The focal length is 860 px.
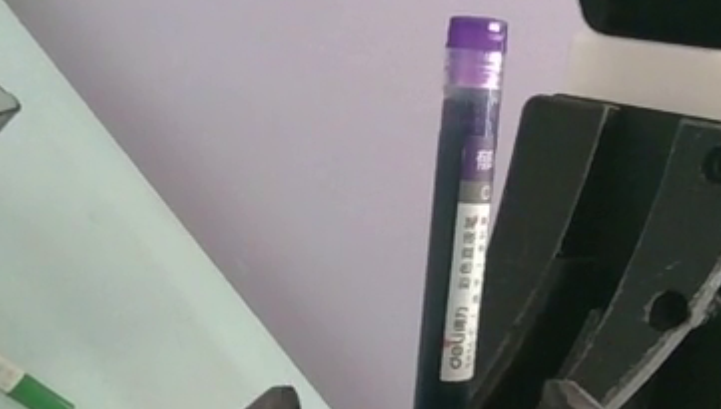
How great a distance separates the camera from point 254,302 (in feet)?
2.415

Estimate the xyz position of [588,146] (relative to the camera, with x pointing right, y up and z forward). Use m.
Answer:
(0.051, 0.013, 0.190)

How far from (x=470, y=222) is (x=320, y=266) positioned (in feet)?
1.933

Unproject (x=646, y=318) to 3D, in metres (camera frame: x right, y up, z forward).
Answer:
(0.057, -0.023, 0.166)

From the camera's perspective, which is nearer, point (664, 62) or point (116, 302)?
point (664, 62)

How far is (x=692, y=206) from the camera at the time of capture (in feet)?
0.566

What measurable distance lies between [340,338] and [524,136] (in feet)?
1.754

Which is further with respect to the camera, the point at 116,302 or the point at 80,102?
the point at 80,102

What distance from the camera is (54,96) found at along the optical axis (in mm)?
687

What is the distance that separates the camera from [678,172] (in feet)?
0.579

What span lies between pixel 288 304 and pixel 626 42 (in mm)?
549

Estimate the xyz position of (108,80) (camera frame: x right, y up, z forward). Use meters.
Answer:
(-0.213, 0.104, 0.770)

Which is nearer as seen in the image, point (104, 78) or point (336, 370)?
point (336, 370)

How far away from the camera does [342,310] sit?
715 millimetres

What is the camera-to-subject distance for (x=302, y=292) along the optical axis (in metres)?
0.724

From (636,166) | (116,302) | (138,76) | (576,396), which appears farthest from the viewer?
(138,76)

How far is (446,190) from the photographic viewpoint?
133 mm

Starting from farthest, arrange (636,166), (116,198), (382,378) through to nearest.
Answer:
(382,378), (116,198), (636,166)

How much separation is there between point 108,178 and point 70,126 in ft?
0.177

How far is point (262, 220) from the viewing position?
0.732m

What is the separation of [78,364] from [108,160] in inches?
9.30

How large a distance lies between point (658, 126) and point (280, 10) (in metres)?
0.564

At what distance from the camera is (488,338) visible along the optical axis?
177 mm
